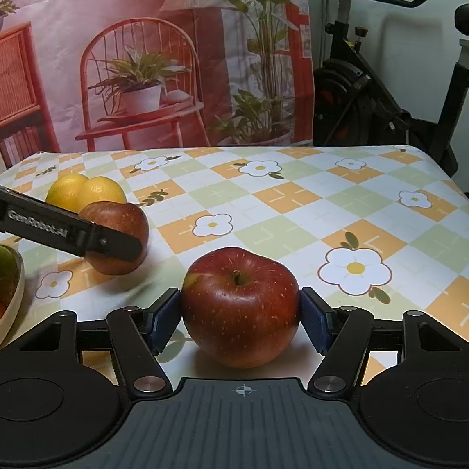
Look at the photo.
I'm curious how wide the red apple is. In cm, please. 5.0 centimeters
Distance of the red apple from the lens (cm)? 11.8 centimeters
